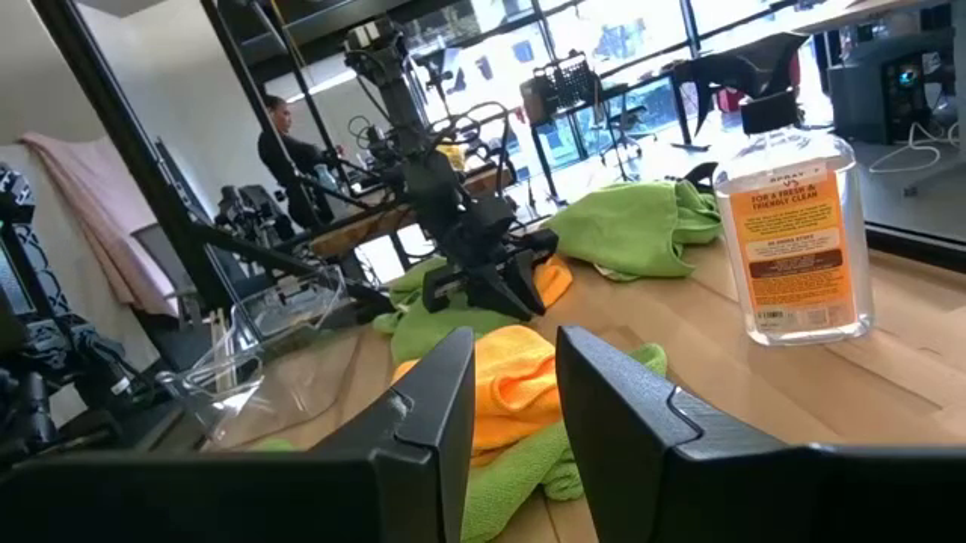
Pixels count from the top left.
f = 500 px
Would you say the orange towel at (x=518, y=397) is less than 50 centimetres from the gripper's fingertips?
a: Yes
b: No
a
